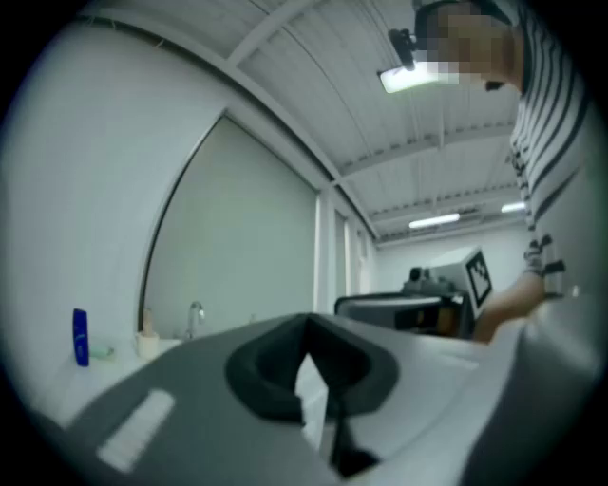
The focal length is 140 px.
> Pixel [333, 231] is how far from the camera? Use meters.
1.899 meters
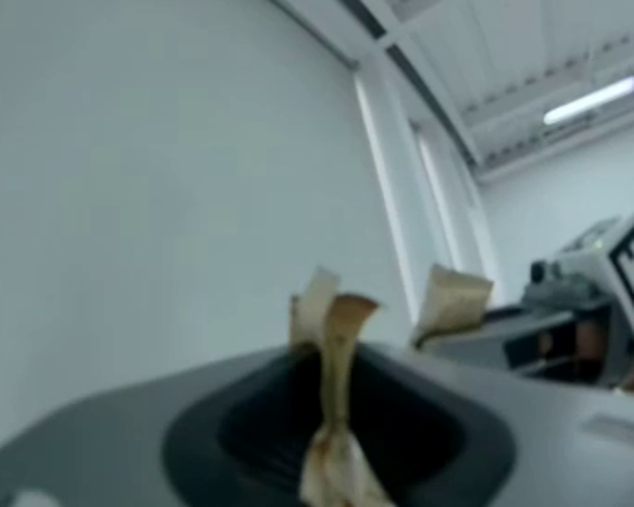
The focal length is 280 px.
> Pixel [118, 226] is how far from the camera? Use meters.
0.402 meters
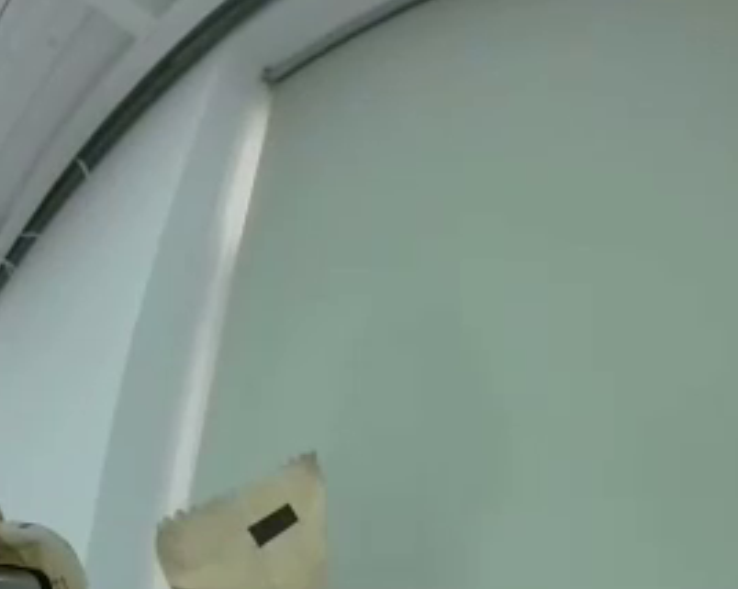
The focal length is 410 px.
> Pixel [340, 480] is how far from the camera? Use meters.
0.488 meters
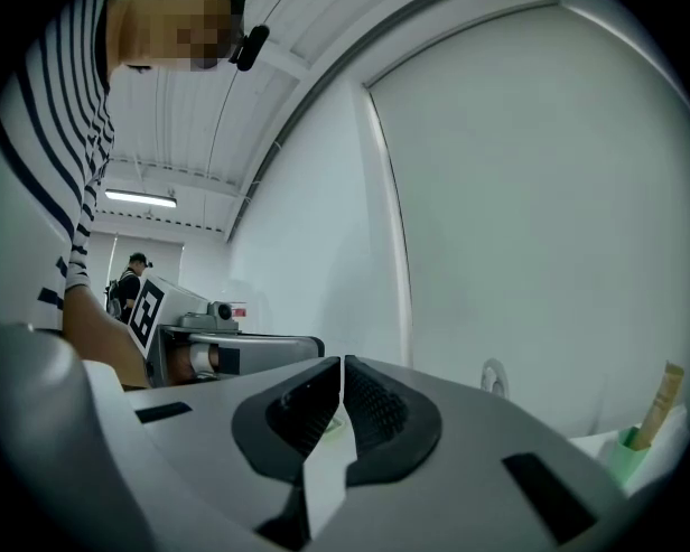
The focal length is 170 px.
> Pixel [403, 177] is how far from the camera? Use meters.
0.575 meters
